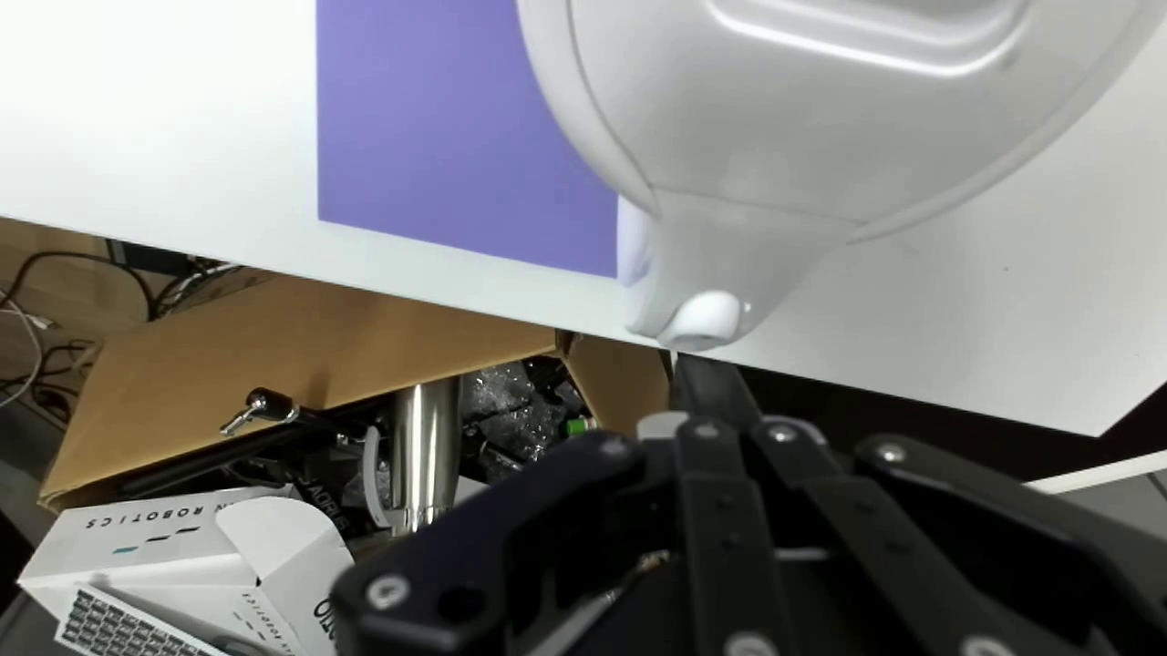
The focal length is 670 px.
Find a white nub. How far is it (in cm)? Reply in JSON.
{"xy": [705, 318], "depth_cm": 17.7}
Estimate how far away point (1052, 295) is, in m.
0.40
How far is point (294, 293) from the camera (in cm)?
97.4
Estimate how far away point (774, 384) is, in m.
1.10
